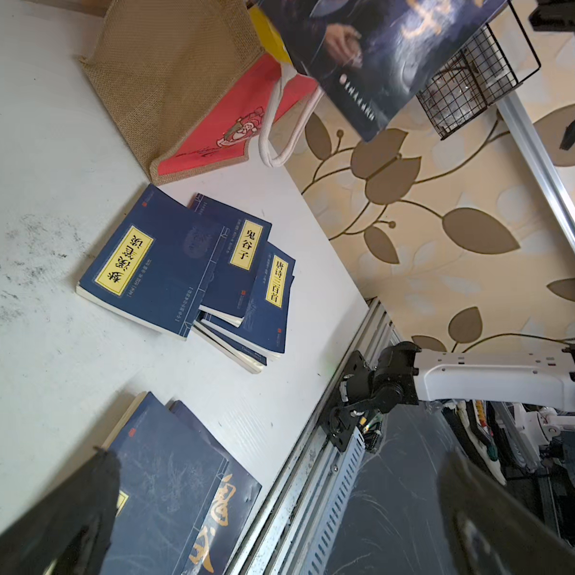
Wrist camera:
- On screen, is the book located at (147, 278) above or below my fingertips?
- In the picture, the book located at (147, 278) is above the fingertips.
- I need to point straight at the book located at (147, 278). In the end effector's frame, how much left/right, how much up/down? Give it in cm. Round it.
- To center the book located at (147, 278) on the tool axis, the gripper moves 16 cm to the left and 8 cm down.
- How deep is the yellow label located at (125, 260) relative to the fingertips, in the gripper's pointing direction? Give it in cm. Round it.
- The forward offset of the yellow label located at (125, 260) from the gripper's fingertips along the approach axis is 29 cm.
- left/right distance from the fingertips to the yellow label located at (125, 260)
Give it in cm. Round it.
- The lateral move that lines the hand up with the yellow label located at (125, 260) is 18 cm to the left.
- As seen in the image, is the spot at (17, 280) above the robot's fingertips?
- Yes.
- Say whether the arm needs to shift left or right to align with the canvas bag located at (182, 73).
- From the hand's current position, the canvas bag located at (182, 73) is to the left.
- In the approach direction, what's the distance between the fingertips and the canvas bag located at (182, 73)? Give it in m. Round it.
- The axial distance from the jaws to the canvas bag located at (182, 73) is 0.40 m.
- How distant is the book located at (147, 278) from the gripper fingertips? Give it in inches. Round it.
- The book located at (147, 278) is located 13 in from the end effector's fingertips.
